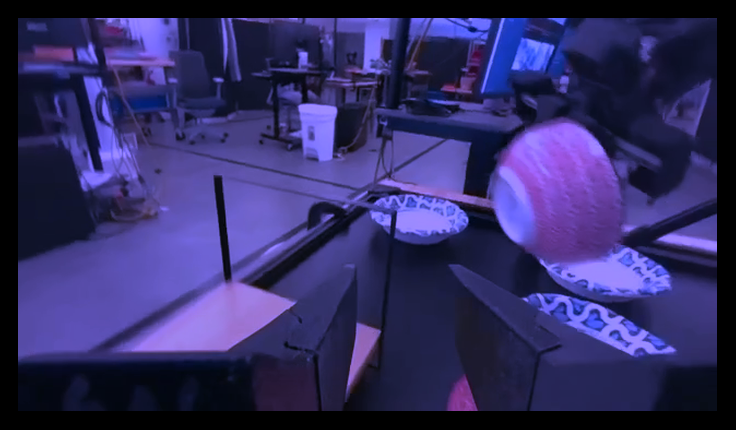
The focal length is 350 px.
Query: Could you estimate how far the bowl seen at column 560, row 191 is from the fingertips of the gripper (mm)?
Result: 178 millimetres
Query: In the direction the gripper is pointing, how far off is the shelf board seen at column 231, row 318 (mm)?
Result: 217 millimetres
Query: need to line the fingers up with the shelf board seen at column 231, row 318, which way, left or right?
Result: left
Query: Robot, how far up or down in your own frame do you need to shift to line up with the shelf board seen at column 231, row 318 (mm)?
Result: 173 millimetres down
